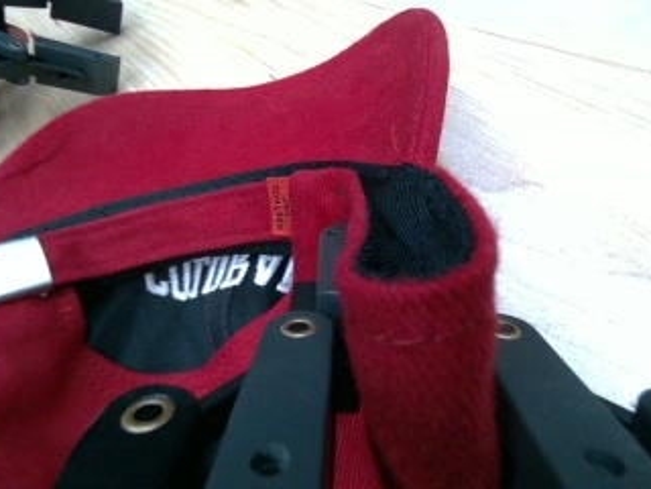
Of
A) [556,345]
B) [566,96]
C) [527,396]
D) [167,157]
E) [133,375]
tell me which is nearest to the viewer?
[527,396]

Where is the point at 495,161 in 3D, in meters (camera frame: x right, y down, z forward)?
(0.063, -0.031, 0.162)

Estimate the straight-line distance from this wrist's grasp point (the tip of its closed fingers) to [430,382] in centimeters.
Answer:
5.9

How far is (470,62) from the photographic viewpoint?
0.192m

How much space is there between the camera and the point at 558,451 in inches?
1.96

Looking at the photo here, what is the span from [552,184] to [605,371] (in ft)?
0.212

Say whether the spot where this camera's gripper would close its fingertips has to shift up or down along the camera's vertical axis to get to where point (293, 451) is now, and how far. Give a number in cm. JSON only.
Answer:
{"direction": "down", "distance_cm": 1.7}

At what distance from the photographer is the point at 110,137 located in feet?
0.694

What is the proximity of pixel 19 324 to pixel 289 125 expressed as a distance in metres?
0.124

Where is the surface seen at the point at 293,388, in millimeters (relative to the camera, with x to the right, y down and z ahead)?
(-4, 20, 61)

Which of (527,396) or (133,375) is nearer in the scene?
(527,396)

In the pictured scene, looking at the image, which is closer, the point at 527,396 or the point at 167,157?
the point at 527,396

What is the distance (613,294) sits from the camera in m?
0.128

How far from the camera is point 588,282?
5.17 inches

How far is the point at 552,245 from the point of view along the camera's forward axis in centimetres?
14.0

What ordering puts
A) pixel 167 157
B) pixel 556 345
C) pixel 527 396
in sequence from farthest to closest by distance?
pixel 167 157 > pixel 556 345 > pixel 527 396

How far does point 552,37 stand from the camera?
0.185m

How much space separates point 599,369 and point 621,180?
66mm

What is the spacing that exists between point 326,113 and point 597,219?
0.108 metres

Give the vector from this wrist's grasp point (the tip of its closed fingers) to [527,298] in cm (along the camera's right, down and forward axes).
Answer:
(5.0, 1.0, 2.2)

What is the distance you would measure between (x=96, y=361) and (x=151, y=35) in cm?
22.0

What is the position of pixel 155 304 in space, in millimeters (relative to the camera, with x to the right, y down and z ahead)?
(-62, 22, 164)

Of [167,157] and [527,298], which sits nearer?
[527,298]

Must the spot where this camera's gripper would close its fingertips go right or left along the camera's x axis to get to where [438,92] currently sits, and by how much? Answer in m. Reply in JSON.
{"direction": "right", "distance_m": 0.027}

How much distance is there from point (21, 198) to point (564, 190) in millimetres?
224

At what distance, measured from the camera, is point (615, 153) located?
0.150m

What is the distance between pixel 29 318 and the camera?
0.156 metres
